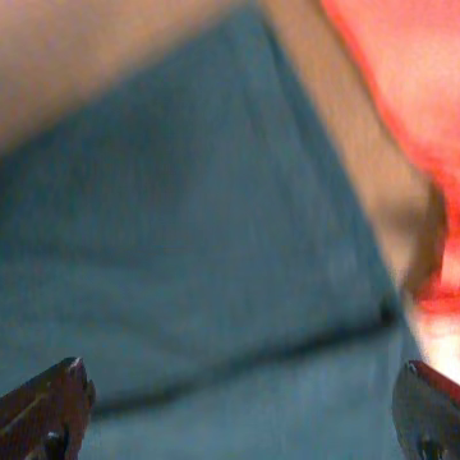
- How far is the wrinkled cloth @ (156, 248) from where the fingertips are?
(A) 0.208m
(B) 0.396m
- (A)
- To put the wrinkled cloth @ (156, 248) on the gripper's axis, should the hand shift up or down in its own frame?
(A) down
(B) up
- (A)
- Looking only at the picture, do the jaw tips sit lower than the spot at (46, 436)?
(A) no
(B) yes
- (A)
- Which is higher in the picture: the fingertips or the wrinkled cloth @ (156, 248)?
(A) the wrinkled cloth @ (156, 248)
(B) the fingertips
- (A)
